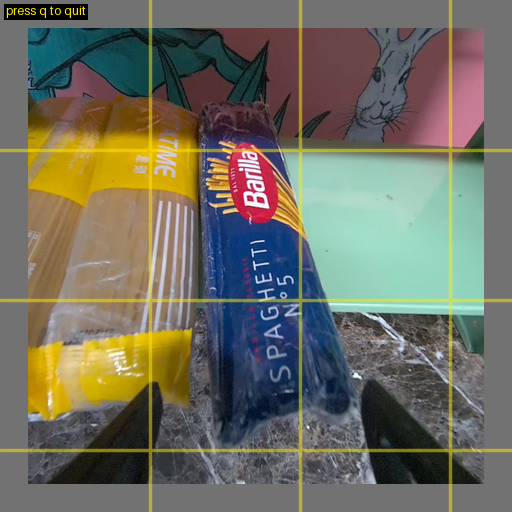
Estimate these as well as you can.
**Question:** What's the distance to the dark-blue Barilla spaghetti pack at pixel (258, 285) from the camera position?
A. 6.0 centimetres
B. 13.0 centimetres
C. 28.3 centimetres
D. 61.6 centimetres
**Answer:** B. 13.0 centimetres

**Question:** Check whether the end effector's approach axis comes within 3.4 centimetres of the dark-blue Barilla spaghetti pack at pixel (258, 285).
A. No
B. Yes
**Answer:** B. Yes

